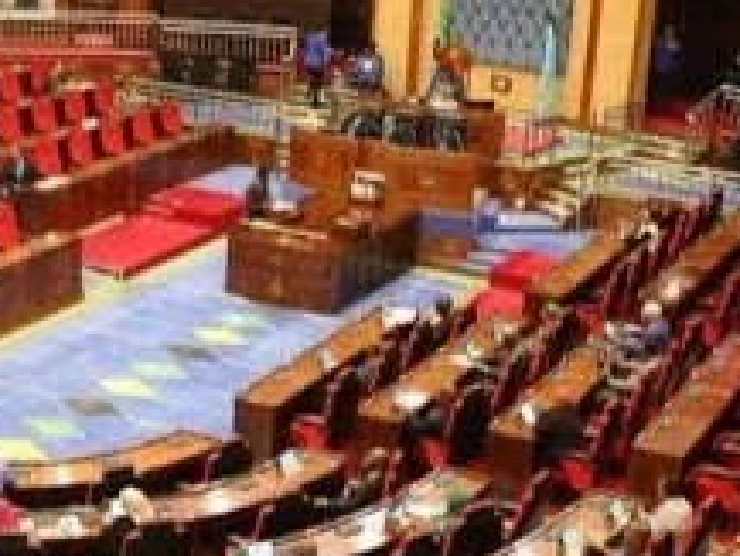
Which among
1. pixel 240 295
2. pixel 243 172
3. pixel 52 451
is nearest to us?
pixel 52 451

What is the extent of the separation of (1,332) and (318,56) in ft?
31.4

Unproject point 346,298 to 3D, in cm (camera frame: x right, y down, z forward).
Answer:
(-25, 21, 1728)

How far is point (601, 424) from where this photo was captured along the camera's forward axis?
1243 centimetres

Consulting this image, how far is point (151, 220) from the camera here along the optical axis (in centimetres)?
1948

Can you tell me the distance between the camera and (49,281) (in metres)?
16.2

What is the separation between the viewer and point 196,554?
10.8 metres

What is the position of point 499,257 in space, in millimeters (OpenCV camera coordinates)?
(1446, -224, 19377)

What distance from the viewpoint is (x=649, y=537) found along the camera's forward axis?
1001 centimetres

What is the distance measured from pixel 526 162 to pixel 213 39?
21.0ft

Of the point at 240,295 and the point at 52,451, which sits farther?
the point at 240,295

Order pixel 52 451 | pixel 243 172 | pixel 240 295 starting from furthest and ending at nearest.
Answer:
pixel 243 172
pixel 240 295
pixel 52 451

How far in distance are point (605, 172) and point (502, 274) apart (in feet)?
13.2

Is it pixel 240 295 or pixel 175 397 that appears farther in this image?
pixel 240 295

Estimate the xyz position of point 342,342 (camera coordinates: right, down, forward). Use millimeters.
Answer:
(-233, 542, 14174)

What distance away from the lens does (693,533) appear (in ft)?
34.6

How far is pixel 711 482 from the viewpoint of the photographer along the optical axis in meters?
12.2

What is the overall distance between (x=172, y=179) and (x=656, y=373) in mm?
8777

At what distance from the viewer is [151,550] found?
395 inches

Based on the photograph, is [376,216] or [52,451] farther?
[376,216]

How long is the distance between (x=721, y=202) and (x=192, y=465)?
378 inches

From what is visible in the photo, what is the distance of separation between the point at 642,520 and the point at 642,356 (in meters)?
3.43

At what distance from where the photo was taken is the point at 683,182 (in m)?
21.2
